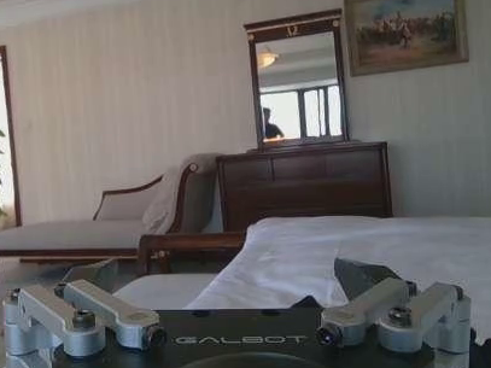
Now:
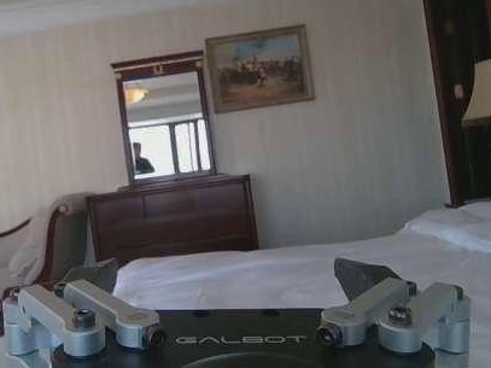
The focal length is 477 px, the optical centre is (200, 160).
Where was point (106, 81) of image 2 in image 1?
[239, 43]
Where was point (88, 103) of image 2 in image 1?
[220, 65]
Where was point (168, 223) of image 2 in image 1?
[296, 188]
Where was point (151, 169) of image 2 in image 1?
[280, 134]
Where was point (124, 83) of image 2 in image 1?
[257, 45]
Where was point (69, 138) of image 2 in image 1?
[201, 99]
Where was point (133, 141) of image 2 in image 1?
[263, 106]
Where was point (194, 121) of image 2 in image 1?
[330, 86]
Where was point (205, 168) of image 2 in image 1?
[338, 134]
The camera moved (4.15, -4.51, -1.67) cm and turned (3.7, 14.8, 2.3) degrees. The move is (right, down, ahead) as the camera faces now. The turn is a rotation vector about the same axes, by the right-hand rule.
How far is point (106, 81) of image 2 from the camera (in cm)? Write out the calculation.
In image 1: (239, 43)
Lens distortion: small
With the camera's turn undone = (239, 43) rotated by (-3.7, -14.8, -2.3) degrees = (111, 75)
Shift in y = 75 − 81 = -6 px, too small to triangulate
Depth ≈ 381.1 cm
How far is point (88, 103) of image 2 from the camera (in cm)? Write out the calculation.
In image 1: (220, 65)
Lens distortion: small
With the camera's turn undone = (220, 65) rotated by (-3.7, -14.8, -2.3) degrees = (92, 97)
Shift in y = 97 − 103 = -6 px, too small to triangulate
Depth ≈ 381.5 cm
